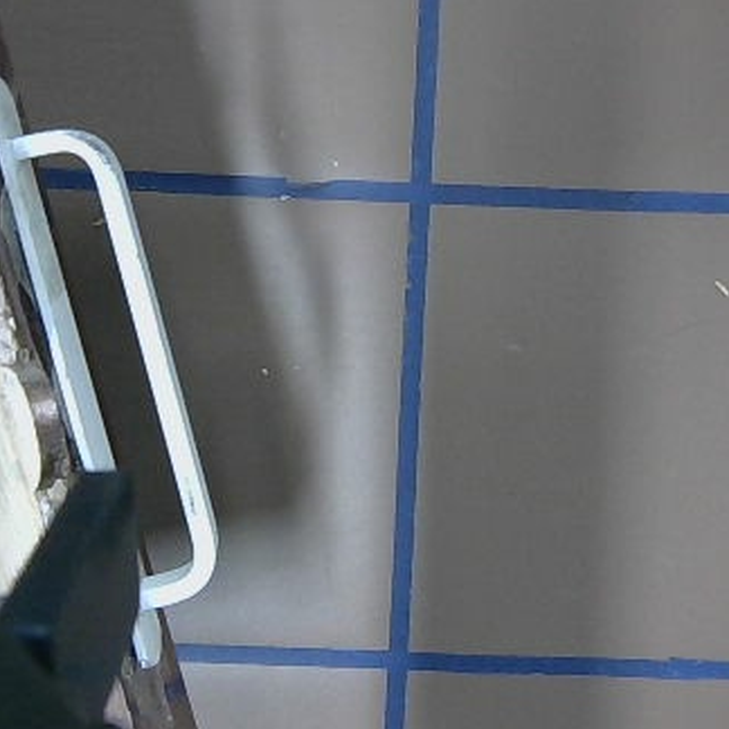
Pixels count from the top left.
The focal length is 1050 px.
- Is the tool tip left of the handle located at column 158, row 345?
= No.
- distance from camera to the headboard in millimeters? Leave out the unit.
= Not found.
